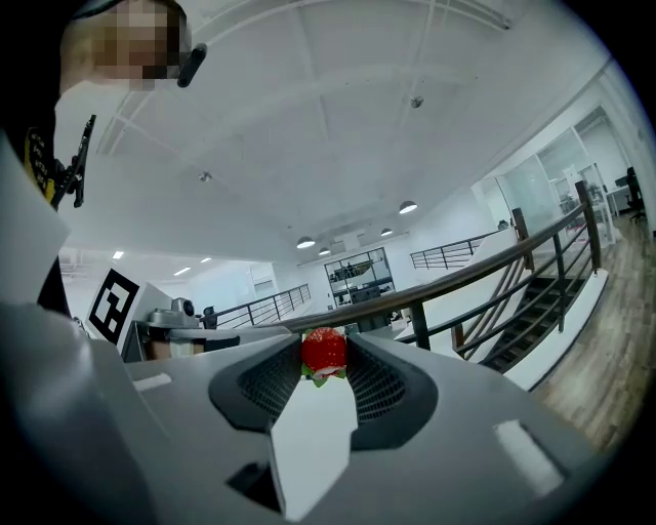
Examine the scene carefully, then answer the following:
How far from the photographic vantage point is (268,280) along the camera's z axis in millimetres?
5997

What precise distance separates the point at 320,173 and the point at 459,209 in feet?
14.327

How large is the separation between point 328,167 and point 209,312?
4.243 metres

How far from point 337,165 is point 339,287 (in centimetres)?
634.9

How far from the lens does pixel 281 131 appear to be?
2170 mm

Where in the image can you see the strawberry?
(325, 352)

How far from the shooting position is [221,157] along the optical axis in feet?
7.097

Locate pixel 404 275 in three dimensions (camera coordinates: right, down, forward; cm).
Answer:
(428.4, 92.0, 808.8)

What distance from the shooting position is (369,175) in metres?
4.165

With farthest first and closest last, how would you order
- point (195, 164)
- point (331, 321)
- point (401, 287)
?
point (401, 287) > point (195, 164) > point (331, 321)

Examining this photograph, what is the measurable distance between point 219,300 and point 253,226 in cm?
415.3

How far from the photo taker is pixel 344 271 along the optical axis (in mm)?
8532

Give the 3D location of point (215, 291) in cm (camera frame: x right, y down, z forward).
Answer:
(-507.4, 149.1, 603.4)

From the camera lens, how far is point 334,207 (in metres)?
5.468

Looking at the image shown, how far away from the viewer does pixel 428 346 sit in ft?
2.001

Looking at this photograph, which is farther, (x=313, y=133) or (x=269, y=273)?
(x=269, y=273)

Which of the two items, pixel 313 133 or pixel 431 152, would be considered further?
pixel 431 152

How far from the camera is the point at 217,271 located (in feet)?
20.202
